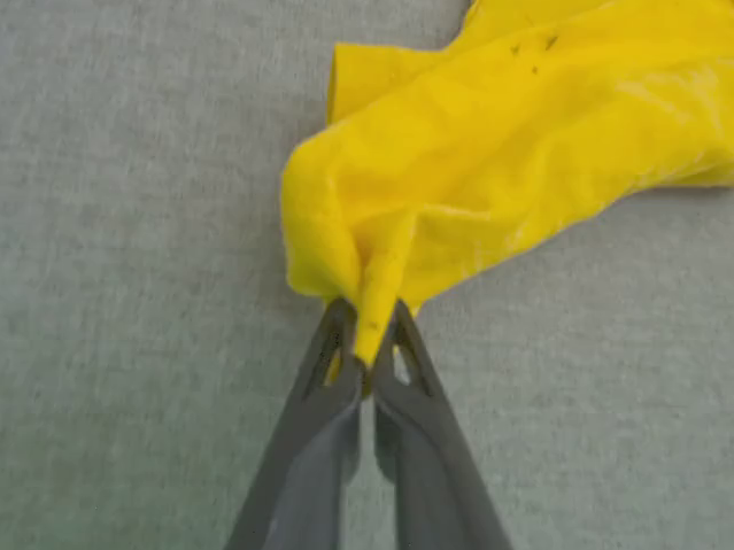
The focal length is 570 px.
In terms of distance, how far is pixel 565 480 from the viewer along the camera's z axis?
131 millimetres

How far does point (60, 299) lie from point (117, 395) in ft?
0.075

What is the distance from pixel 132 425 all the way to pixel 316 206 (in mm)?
55

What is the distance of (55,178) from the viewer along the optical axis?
0.117 meters

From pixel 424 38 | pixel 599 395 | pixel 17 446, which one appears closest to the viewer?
pixel 17 446

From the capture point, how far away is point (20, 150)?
0.384 feet

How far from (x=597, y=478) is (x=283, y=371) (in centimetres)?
8.0

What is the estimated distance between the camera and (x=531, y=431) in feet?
0.434

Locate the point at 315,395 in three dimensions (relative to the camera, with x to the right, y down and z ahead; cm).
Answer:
(-0.8, 1.7, 8.1)

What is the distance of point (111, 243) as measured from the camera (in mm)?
116

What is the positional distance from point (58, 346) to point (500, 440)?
3.78 inches

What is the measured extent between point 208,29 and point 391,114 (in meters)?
0.058

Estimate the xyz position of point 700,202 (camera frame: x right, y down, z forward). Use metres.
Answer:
(0.108, -0.024, 0.184)

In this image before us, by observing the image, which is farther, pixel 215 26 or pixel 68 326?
pixel 215 26

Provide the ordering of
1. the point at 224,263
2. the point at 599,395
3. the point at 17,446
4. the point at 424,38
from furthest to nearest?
1. the point at 424,38
2. the point at 599,395
3. the point at 224,263
4. the point at 17,446

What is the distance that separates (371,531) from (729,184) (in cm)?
15.8

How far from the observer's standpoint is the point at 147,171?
124 mm

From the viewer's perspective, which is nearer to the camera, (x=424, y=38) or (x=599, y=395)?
(x=599, y=395)

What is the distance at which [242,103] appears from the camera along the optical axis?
140 mm

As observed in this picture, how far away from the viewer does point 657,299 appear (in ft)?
0.528

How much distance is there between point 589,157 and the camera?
0.139 m

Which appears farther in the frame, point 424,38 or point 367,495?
point 424,38

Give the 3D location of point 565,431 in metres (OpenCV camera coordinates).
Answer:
(0.047, 0.037, 0.136)
